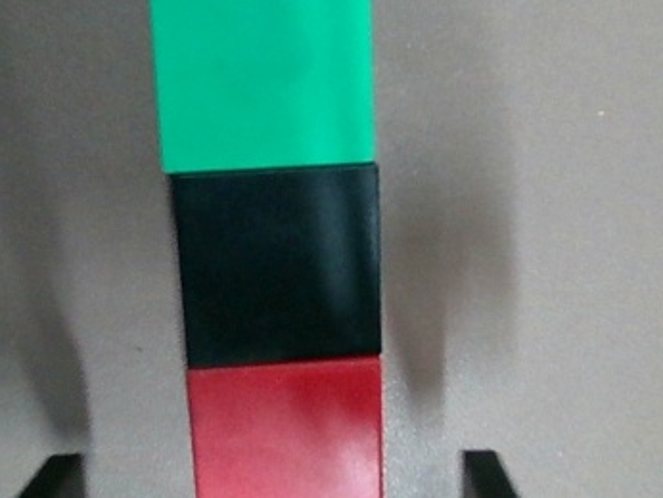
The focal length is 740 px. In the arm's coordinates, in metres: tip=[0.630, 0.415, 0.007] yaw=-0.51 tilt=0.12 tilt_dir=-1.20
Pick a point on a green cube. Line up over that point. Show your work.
Green cube: at (261, 60)
Spot straight below the gripper: (272, 453)
Error right in the picture ≈ -0.001 m
Error up in the picture ≈ 0.089 m
Picture right, in the arm's axes = (cos(yaw), sin(yaw)) = (cos(-0.51), sin(-0.51)) = (0.873, -0.488)
Picture up, in the arm's axes = (-sin(yaw), cos(yaw)) = (0.488, 0.873)
Move = error right × picture right + error up × picture up = -0.001 × (0.873, -0.488) + 0.089 × (0.488, 0.873) = (0.043, 0.078) m
Target = tip + move = (0.630, 0.415) + (0.043, 0.078) = (0.673, 0.493) m
Distance to move = √(0.043² + 0.078²) = 0.089 m
Lined up to begin with (within 0.02 m)? 0.089 ≥ 0.02, so no
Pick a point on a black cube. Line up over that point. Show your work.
Black cube: at (280, 265)
Spot straight below the gripper: (272, 453)
Error right in the picture ≈ 0.001 m
Error up in the picture ≈ 0.057 m
Picture right, in the arm's axes = (cos(yaw), sin(yaw)) = (cos(-0.51), sin(-0.51)) = (0.873, -0.488)
Picture up, in the arm's axes = (-sin(yaw), cos(yaw)) = (0.488, 0.873)
Move = error right × picture right + error up × picture up = 0.001 × (0.873, -0.488) + 0.057 × (0.488, 0.873) = (0.029, 0.049) m
Target = tip + move = (0.630, 0.415) + (0.029, 0.049) = (0.659, 0.464) m
Distance to move = √(0.029² + 0.049²) = 0.057 m
Lined up to begin with (within 0.02 m)? 0.057 ≥ 0.02, so no
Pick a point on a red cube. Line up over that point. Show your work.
Red cube: at (286, 447)
Spot straight below the gripper: (272, 453)
Error right in the picture ≈ 0.002 m
Error up in the picture ≈ 0.024 m
Picture right, in the arm's axes = (cos(yaw), sin(yaw)) = (cos(-0.51), sin(-0.51)) = (0.873, -0.488)
Picture up, in the arm's axes = (-sin(yaw), cos(yaw)) = (0.488, 0.873)
Move = error right × picture right + error up × picture up = 0.002 × (0.873, -0.488) + 0.024 × (0.488, 0.873) = (0.013, 0.020) m
Target = tip + move = (0.630, 0.415) + (0.013, 0.020) = (0.643, 0.435) m
Distance to move = √(0.013² + 0.020²) = 0.024 m
Lined up to begin with (within 0.02 m)? 0.024 ≥ 0.02, so no
